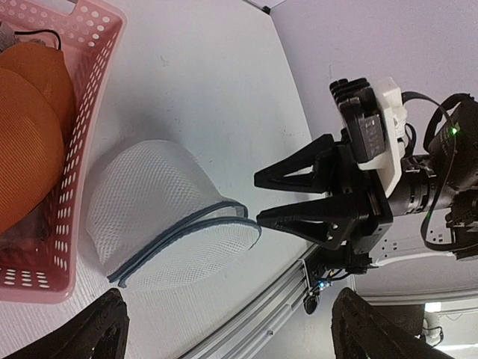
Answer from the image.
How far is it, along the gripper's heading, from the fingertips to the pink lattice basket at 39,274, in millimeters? 56
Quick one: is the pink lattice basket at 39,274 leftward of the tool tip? Yes
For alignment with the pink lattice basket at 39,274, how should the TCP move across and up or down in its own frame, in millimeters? left by 175 / down by 68
